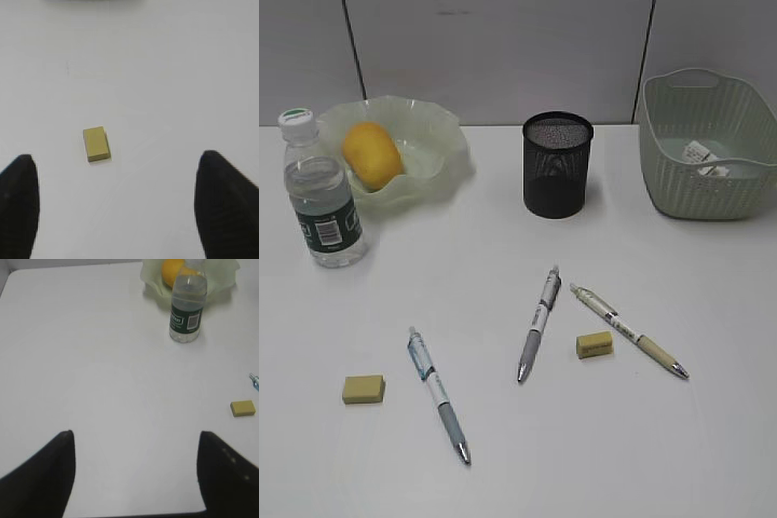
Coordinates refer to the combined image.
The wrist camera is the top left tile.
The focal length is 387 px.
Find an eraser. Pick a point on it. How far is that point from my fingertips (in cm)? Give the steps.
Where the fingertips would meet: at (119, 183), depth ≈ 12.1 cm
Eraser: at (97, 143), depth ≈ 37.7 cm
Forward = object depth - fingertip depth = 37.7 - 12.1 = 25.6 cm
Right of the fingertips ≈ -2.4 cm
Down from the fingertips ≈ 1.5 cm
Distance = √(forward² + right² + down²) = √(25.6² + (-2.4)² + 1.5²) = 25.8 cm
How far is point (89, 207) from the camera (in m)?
0.349
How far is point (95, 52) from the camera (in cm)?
46.7
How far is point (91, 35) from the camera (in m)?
0.485
